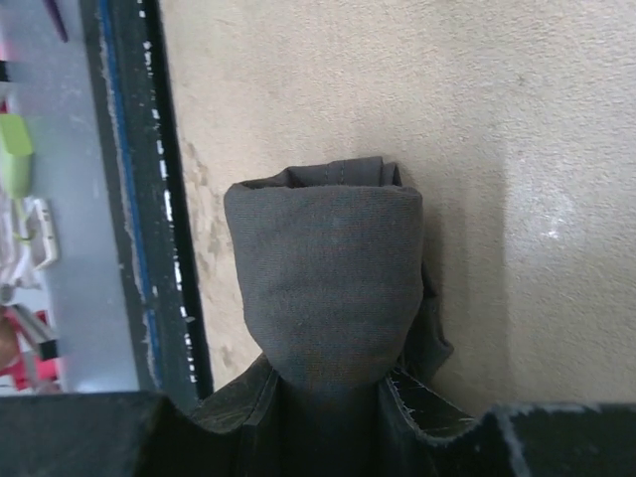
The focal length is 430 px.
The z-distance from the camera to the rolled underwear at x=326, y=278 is 102 millimetres.
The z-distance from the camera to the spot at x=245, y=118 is 200 millimetres.
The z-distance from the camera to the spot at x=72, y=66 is 379 millimetres.
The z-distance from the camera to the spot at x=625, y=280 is 92 millimetres.
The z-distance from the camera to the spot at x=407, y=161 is 133 millimetres.
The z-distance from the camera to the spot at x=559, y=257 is 102 millimetres.
